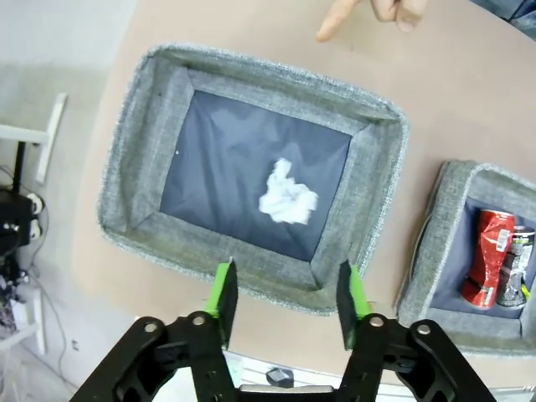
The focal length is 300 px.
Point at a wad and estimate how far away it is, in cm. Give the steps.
Pixel: (289, 193)
Edge pixels: (266, 184), (316, 207)
Apparent size = √((316 - 266)² + (207 - 184)²) = 55 px
True size ≈ 6.4 cm
Depth = focal length · true size / apparent size = 300 · 6.4 / 55 = 34.9 cm
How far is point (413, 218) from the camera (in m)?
0.35
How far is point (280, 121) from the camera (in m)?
0.35
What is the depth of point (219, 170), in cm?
36.1
